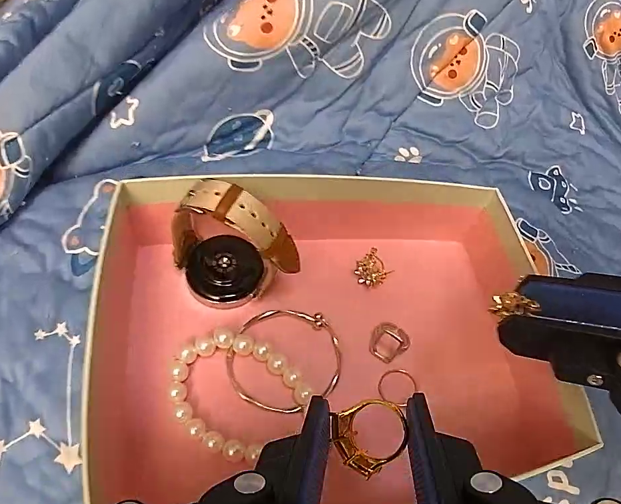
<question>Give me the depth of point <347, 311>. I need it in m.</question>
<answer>0.205</answer>
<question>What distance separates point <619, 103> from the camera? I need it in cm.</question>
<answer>32.0</answer>
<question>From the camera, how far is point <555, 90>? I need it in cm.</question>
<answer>31.2</answer>
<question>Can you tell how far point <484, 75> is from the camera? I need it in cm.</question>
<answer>27.8</answer>
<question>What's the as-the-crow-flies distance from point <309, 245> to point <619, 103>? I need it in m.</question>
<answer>0.368</answer>
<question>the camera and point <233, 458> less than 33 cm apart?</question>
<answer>Yep</answer>
